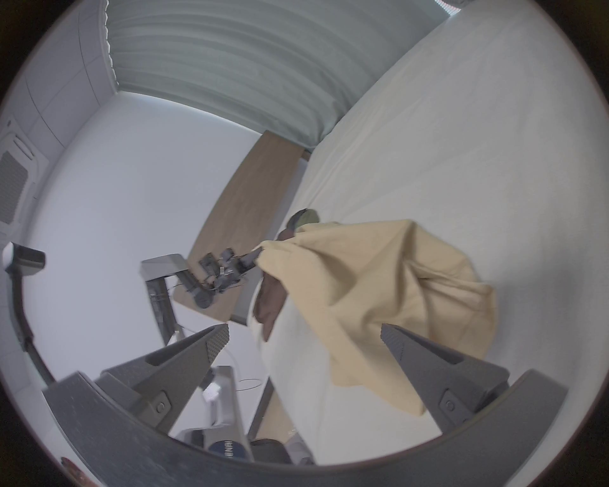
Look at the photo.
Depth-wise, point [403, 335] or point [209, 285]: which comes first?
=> Point [403, 335].
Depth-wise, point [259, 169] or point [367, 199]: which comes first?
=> Point [367, 199].
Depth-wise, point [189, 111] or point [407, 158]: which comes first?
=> Point [407, 158].
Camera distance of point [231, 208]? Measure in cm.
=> 104.4cm.
